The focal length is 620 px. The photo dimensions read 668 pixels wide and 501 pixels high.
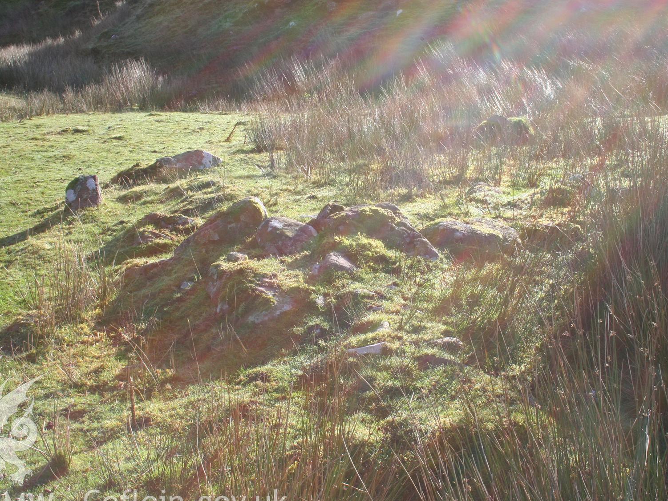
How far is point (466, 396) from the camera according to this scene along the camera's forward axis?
191 cm

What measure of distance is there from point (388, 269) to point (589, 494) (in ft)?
7.50

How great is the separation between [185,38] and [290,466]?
21.0 meters

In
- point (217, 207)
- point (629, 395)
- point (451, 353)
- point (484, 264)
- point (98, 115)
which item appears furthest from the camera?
point (98, 115)

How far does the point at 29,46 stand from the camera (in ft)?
72.5

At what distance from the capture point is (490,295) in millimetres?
3113

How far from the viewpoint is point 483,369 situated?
2.58 metres

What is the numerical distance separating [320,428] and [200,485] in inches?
16.8

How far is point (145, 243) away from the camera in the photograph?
455 cm

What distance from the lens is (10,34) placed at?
29.9 meters

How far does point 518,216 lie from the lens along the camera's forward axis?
430 centimetres

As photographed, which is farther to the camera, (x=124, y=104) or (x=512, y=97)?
(x=124, y=104)

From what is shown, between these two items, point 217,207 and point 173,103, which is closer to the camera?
point 217,207

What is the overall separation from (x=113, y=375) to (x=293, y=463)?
4.64 ft

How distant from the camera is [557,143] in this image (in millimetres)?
5993

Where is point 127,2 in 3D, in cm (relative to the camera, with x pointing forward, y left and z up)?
(2740, 918, 1102)

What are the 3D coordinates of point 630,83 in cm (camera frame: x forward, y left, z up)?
(792, -388, 218)

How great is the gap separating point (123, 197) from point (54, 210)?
62 centimetres

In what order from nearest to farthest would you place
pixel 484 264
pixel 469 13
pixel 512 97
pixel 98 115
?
pixel 484 264 → pixel 512 97 → pixel 98 115 → pixel 469 13

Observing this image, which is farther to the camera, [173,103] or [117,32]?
[117,32]

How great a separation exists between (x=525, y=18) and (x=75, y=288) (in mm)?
14774

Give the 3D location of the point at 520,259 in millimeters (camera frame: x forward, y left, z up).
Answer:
(3296, -1008, -49)

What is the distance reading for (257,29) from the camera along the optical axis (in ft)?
65.7
